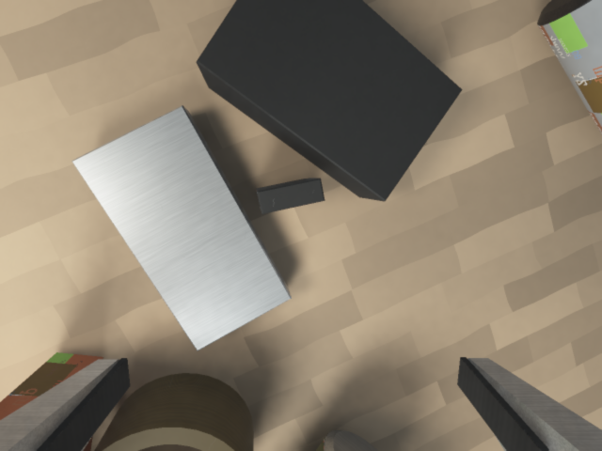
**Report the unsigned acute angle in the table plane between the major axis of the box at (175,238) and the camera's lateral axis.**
62 degrees

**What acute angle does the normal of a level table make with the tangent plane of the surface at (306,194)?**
90 degrees

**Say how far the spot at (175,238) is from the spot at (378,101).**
13 centimeters

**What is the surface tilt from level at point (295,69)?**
0 degrees

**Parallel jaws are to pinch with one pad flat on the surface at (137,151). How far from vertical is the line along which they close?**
0 degrees

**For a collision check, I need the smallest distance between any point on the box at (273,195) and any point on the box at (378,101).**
1 centimeter

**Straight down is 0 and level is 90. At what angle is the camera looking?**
12 degrees

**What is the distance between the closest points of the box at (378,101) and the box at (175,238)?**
2 centimeters

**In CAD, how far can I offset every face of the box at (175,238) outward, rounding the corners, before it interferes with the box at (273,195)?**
1 centimeter

